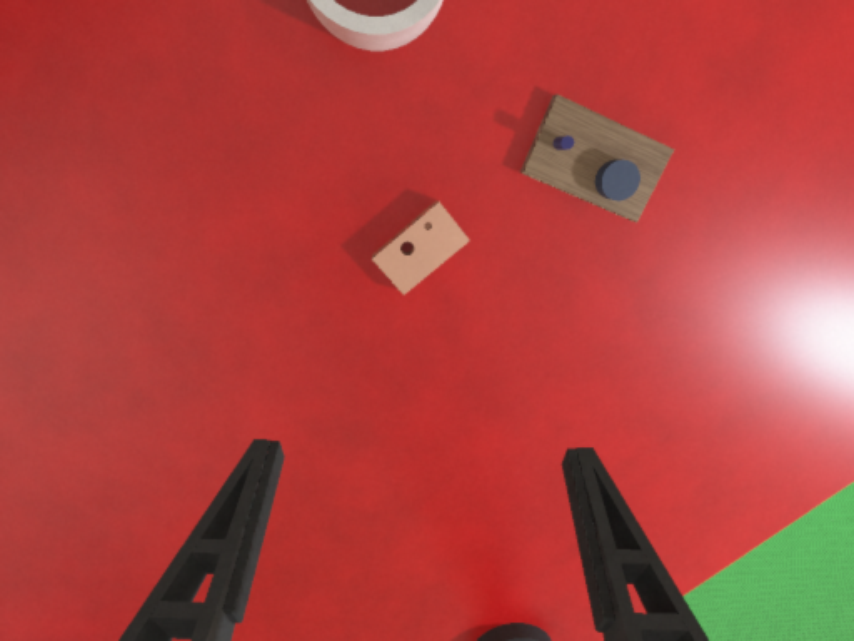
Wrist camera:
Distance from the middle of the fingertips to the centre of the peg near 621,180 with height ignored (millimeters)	166
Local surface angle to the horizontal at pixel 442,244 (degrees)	0
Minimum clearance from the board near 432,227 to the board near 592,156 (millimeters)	58
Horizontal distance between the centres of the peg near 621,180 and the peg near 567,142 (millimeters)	49
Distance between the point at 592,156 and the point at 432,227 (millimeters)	123
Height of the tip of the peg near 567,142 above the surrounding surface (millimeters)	17
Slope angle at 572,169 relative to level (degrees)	0
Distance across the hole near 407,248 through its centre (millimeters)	10
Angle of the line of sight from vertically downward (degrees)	19
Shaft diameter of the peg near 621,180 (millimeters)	28
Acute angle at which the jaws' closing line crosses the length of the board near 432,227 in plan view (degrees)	41
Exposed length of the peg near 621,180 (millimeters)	12
